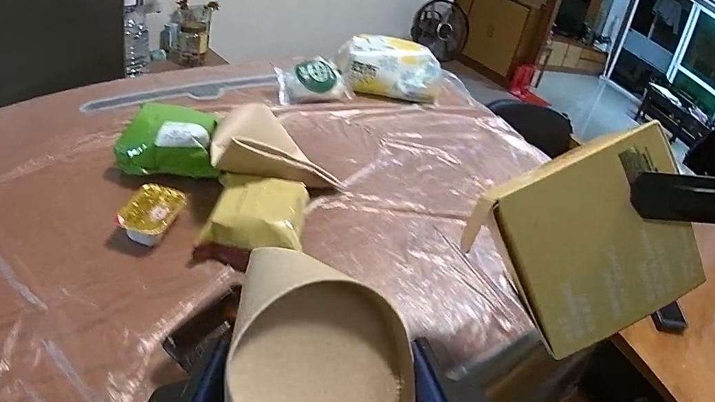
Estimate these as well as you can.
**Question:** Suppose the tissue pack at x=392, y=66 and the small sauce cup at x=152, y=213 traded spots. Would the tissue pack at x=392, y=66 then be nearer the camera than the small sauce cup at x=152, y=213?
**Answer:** yes

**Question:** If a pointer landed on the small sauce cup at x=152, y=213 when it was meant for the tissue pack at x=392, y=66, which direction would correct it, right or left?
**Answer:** right

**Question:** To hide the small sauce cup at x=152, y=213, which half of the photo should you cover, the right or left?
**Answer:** left

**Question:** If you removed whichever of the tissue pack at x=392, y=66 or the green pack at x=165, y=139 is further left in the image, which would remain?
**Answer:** the tissue pack

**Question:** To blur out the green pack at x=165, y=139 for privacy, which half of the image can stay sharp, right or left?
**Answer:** right

